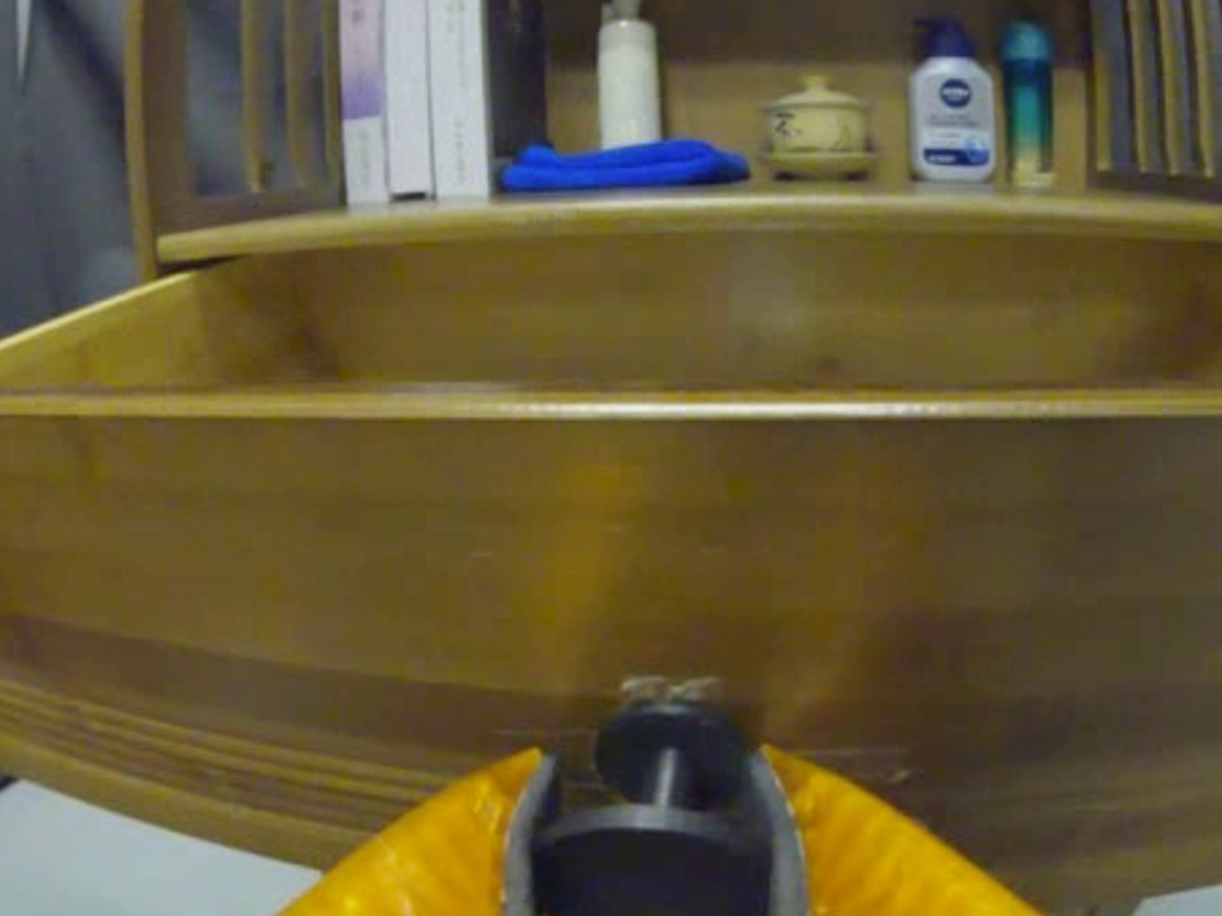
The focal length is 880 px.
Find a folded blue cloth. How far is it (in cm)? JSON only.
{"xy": [619, 163], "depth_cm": 54.8}
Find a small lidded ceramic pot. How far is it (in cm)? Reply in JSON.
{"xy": [819, 131], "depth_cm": 57.8}
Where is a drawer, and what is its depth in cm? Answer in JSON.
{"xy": [751, 592], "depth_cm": 14.9}
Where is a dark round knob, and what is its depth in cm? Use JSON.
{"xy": [651, 836], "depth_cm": 10.8}
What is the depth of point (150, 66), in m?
0.348
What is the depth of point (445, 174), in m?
0.549
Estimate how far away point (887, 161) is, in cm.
64.0
